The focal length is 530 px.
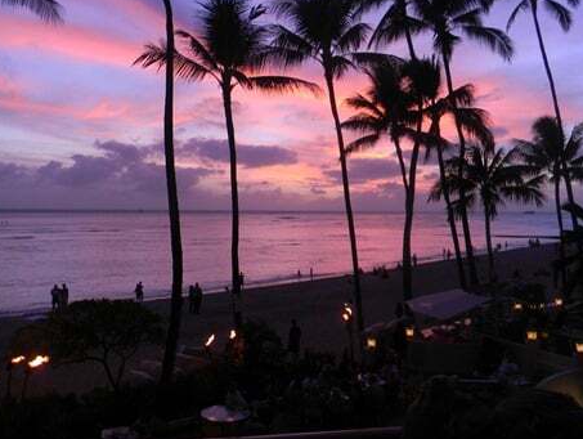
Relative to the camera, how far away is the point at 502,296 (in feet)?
71.4

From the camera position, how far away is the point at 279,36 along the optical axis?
21.2 meters

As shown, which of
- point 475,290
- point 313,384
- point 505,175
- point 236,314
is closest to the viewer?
point 313,384

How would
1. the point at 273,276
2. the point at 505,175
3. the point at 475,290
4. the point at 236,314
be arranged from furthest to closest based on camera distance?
the point at 273,276 → the point at 505,175 → the point at 475,290 → the point at 236,314

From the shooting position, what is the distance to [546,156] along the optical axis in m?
37.1

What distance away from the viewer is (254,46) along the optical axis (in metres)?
17.2

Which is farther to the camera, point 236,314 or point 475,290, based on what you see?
point 475,290

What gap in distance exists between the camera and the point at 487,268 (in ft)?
174

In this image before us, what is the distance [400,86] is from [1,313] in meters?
29.7

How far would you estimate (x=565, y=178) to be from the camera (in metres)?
33.5

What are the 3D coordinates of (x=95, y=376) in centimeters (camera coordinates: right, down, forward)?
(-625, 501, 1723)

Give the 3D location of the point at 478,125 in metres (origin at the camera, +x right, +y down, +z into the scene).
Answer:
(10.16, -5.12, 28.77)

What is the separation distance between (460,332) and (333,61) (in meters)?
11.8

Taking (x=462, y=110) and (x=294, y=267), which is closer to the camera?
(x=462, y=110)

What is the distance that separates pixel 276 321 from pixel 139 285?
13507 mm

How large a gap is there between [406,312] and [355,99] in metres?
11.5

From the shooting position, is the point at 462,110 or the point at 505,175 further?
the point at 505,175

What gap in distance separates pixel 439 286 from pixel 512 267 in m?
17.0

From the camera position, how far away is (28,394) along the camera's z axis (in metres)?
15.3

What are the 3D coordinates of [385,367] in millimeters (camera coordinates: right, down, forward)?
(2284, 3588, 13041)

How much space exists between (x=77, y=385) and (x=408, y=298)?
14.1 metres

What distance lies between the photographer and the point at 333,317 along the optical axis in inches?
1118

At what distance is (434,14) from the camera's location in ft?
89.0
